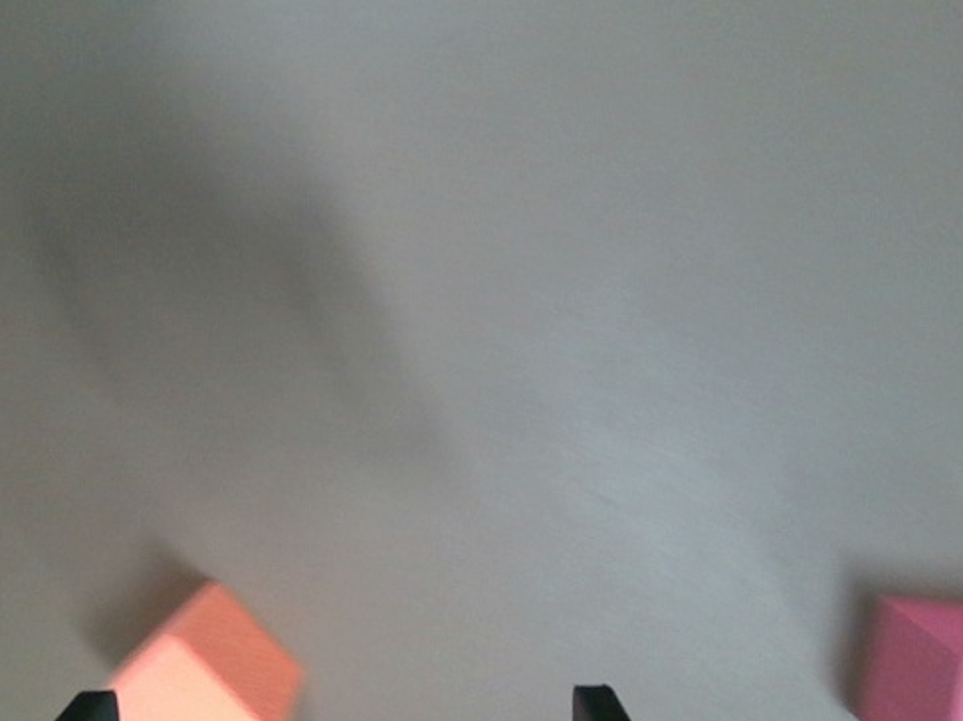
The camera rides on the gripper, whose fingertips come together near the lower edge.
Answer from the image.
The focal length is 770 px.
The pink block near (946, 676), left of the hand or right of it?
Right
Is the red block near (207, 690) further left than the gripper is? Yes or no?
Yes
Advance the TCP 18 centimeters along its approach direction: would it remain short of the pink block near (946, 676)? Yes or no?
No
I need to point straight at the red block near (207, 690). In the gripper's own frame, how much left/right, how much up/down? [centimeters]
Left 6.1 centimeters / down 6.0 centimeters
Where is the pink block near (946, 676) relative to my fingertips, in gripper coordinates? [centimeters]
Right 21.9 centimeters / down 5.3 centimeters / forward 11.6 centimeters
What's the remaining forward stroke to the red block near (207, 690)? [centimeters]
Approx. 12.4 centimeters
